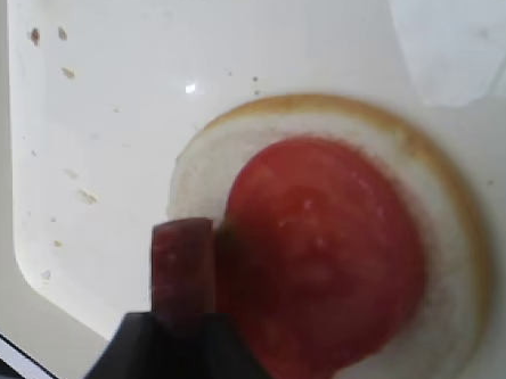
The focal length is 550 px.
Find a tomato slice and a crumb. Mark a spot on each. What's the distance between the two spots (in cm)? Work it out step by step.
Tomato slice: pixel (319, 255), depth ≈ 13.6 cm
Crumb: pixel (89, 198), depth ≈ 22.0 cm
Offset across the image ≈ 7.1 cm
Depth offset = 22.0 - 13.6 = 8.4 cm
Total distance = √(offset across the image² + depth offset²) = √(7.1² + 8.4²) = 11.0 cm
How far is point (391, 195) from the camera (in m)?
0.125
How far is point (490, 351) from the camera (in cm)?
14.1
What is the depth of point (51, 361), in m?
0.237
